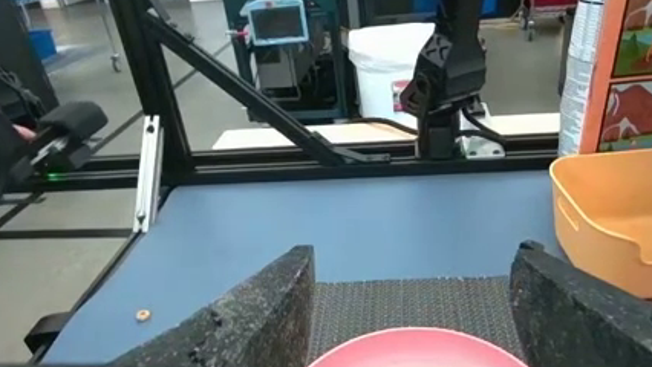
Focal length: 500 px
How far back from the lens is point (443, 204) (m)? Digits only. 0.569
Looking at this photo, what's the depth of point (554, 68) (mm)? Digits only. 3214
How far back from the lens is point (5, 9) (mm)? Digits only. 2664
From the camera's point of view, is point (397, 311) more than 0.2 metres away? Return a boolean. true
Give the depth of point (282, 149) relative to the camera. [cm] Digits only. 70.1
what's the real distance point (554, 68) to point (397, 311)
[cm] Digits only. 327.6
